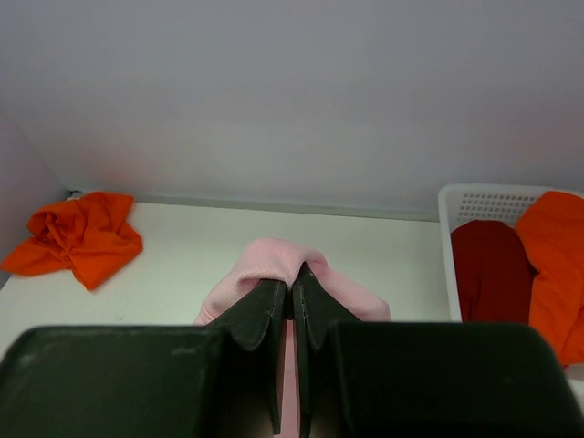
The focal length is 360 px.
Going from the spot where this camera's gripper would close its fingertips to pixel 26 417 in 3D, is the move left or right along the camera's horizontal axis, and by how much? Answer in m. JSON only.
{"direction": "left", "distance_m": 0.021}

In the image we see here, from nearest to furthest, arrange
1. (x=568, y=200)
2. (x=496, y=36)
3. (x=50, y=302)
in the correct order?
(x=496, y=36) → (x=568, y=200) → (x=50, y=302)

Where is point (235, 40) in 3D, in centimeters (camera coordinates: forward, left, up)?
(54.7, 8.1, 27.1)

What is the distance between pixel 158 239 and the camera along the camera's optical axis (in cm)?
77.1

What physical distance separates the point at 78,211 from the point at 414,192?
70.5cm

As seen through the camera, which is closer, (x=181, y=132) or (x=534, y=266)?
(x=534, y=266)

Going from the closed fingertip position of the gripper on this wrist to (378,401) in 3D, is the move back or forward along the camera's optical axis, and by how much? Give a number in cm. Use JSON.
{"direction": "back", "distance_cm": 11.6}

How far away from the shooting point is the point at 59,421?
0.094 ft

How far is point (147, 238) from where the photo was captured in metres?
0.776

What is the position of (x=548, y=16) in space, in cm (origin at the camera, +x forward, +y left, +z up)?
(45.6, -33.3, 25.7)

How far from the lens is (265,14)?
0.510 meters

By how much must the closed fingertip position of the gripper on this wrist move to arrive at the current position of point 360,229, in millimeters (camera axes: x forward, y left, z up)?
(590, -148, -4)

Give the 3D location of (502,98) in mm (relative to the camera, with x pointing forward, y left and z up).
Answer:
(547, -328, 183)

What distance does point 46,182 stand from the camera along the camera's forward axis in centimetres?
85.5

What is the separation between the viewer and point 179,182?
2.689 feet

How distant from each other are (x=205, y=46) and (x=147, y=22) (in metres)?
0.093

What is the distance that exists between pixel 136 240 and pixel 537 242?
74.3 centimetres

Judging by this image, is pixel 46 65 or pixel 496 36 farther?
pixel 46 65

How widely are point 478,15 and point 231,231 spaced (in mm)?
562

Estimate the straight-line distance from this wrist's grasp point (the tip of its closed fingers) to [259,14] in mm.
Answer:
480

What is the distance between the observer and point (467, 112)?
574 mm

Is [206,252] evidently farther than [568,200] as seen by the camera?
Yes

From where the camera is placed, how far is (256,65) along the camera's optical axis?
57.2 centimetres

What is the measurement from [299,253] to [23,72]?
771mm

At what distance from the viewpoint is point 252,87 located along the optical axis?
0.604m

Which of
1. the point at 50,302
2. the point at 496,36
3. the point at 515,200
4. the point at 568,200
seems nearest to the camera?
the point at 496,36

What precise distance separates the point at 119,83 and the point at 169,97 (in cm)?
9.1
